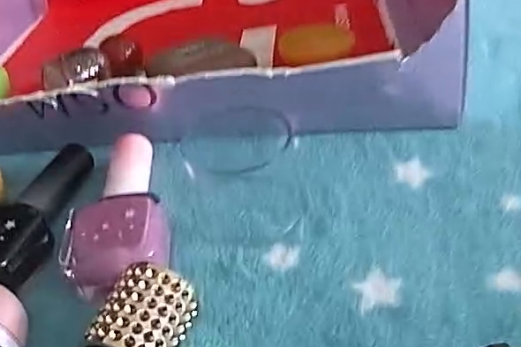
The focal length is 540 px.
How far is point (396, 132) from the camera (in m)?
0.219
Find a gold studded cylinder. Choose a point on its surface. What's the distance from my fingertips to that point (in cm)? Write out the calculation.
Where the fingertips would meet: at (246, 342), depth ≈ 12.9 cm
Gold studded cylinder: at (144, 328), depth ≈ 13.7 cm
Forward = object depth - fingertip depth = 13.7 - 12.9 = 0.8 cm
Right of the fingertips ≈ -2.6 cm
Down from the fingertips ≈ -0.1 cm
Distance = sqrt(forward^2 + right^2 + down^2) = sqrt(0.8^2 + (-2.6)^2 + (-0.1)^2) = 2.7 cm
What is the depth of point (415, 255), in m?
0.169
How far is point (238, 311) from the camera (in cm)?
16.3
